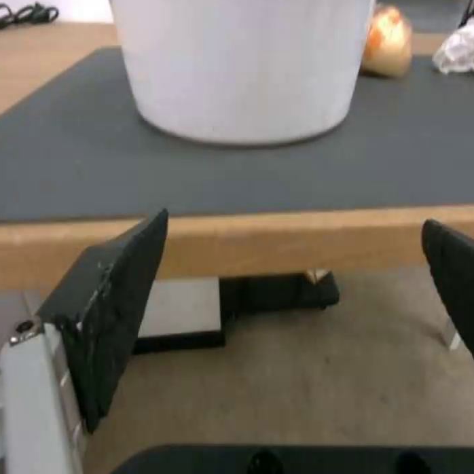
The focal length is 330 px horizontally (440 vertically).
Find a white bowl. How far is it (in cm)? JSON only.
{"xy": [233, 64], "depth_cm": 20.4}
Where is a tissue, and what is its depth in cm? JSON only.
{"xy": [459, 55], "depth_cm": 43.3}
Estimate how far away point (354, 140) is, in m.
0.261
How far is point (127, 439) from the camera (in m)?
0.901
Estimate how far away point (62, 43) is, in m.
0.513
